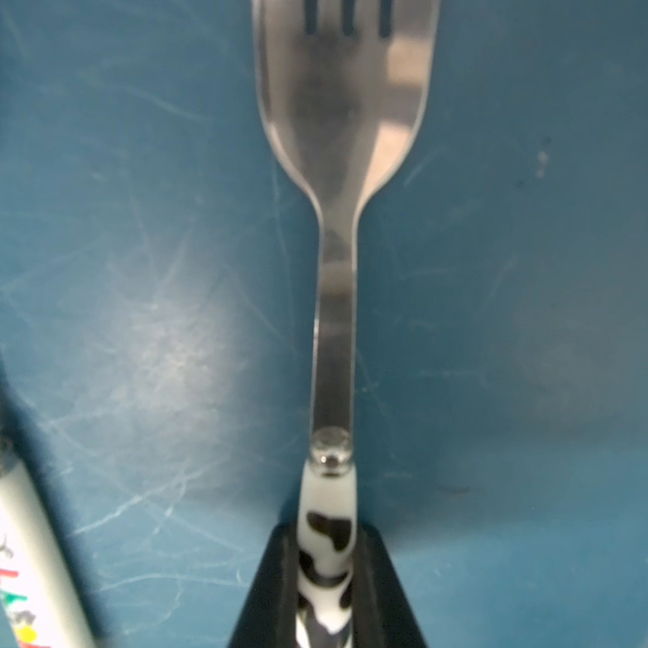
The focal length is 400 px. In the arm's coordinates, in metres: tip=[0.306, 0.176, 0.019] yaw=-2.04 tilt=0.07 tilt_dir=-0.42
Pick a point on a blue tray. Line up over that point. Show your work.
Blue tray: pixel (637, 371)
Going straight down, the gripper lands at: (333, 547)
Offset right in the image ≈ 0.058 m
Offset up in the image ≈ 0.045 m
Image right, in the arm's axes = (cos(yaw), sin(yaw)) = (cos(-2.04), sin(-2.04)) = (-0.452, -0.892)
Image up, in the arm's axes = (-sin(yaw), cos(yaw)) = (0.892, -0.452)
Move = offset right × image right + offset up × image up = 0.058 × (-0.452, -0.892) + 0.045 × (0.892, -0.452) = (0.014, -0.072) m
Target = tip + move = (0.306, 0.176) + (0.014, -0.072) = (0.320, 0.104) m
Length of the move = √(0.014² + (-0.072)²) = 0.073 m
Lined up to begin with (within 0.02 m)? 0.073 ≥ 0.02, so no
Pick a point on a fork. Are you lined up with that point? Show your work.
Fork: pixel (341, 63)
Going straight down, the gripper lands at: (333, 547)
Offset right in the image ≈ 0.000 m
Offset up in the image ≈ 0.092 m
Image right, in the arm's axes = (cos(yaw), sin(yaw)) = (cos(-2.04), sin(-2.04)) = (-0.452, -0.892)
Image up, in the arm's axes = (-sin(yaw), cos(yaw)) = (0.892, -0.452)
Move = offset right × image right + offset up × image up = 0.000 × (-0.452, -0.892) + 0.092 × (0.892, -0.452) = (0.082, -0.042) m
Target = tip + move = (0.306, 0.176) + (0.082, -0.042) = (0.388, 0.134) m
Length of the move = √(0.082² + (-0.042)²) = 0.092 m
Lined up (within 0.02 m)? 0.092 ≥ 0.02, so no
